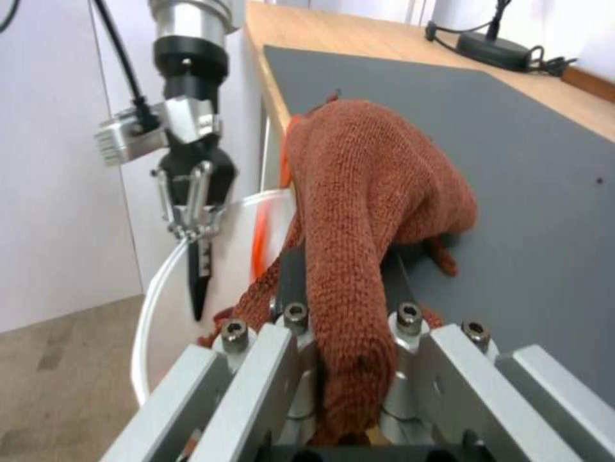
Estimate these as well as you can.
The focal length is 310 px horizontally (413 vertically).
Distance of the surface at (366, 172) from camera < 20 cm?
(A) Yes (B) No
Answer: (A)
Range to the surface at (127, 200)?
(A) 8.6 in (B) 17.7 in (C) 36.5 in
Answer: (C)
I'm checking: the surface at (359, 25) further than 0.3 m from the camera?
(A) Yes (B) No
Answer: (A)
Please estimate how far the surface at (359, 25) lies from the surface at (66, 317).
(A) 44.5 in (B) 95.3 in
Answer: (A)
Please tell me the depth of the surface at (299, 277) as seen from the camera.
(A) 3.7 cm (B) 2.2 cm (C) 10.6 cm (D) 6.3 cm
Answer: (C)
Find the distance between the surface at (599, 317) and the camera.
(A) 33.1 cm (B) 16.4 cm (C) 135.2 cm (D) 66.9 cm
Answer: (B)
